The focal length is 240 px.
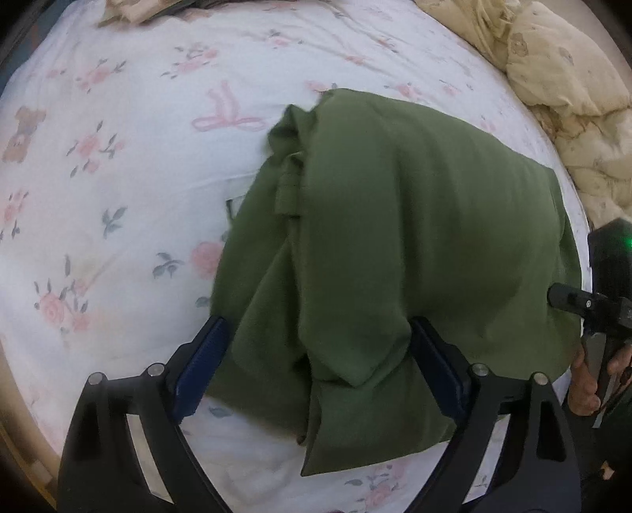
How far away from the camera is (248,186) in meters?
0.130

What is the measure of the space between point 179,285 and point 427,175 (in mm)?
125

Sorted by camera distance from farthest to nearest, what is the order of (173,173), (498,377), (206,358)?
(173,173), (206,358), (498,377)

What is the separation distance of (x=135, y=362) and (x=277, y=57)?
0.247m

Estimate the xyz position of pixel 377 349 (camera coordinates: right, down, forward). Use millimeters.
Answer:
(24, 38, 90)

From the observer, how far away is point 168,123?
0.122m

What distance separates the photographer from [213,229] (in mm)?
118

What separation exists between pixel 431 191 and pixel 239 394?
12.6cm

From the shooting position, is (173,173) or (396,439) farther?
(173,173)

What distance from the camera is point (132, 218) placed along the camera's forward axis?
0.343 feet

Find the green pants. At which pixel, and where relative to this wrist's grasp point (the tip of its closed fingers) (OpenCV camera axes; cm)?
(395,237), offset (3.0, -4.1, -4.2)

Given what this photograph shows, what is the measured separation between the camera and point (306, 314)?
87 millimetres

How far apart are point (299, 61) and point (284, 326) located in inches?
8.44

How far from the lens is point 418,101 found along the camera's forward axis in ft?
0.661

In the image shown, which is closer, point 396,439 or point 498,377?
point 498,377

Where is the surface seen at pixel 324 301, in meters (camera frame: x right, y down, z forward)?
(0.002, 0.017, 0.086)

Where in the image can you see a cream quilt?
(573, 99)

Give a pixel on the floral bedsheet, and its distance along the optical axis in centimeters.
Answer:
(119, 178), 10.5 centimeters

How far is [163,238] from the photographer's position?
0.109 metres

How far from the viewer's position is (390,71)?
0.663ft
